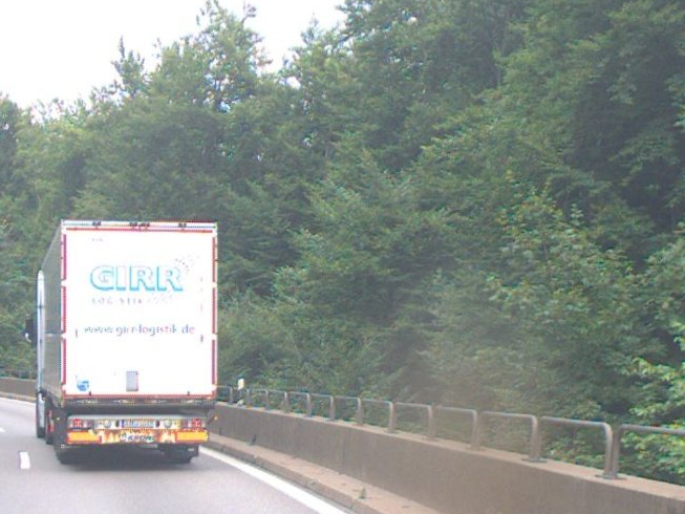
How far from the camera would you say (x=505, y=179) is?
38.7 meters

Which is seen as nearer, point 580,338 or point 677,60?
point 580,338

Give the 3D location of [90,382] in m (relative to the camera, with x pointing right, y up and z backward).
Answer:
(-3.98, -1.88, -26.58)

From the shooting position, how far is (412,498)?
19831 millimetres

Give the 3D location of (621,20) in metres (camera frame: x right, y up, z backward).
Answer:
(5.56, 4.48, -34.42)

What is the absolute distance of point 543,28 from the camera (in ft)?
150

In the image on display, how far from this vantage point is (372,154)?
221 feet

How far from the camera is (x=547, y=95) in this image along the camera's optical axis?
42748mm

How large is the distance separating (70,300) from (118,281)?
0.86 metres

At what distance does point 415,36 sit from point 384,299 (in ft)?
31.2

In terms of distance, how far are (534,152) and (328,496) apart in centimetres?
2125

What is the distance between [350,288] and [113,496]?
1546 inches

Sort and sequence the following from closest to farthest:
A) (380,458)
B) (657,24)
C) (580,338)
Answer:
(380,458), (580,338), (657,24)

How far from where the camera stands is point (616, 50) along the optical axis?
117ft

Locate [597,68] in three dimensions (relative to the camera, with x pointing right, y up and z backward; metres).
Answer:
(5.24, 3.68, -35.46)

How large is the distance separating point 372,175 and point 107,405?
3499 centimetres

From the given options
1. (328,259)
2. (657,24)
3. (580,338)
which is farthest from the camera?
(328,259)

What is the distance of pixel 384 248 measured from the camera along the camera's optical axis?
61876 millimetres

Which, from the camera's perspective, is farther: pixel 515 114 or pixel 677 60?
pixel 515 114

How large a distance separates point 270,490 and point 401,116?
46.4 meters

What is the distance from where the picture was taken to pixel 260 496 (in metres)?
22.0

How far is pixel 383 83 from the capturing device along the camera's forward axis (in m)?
69.6
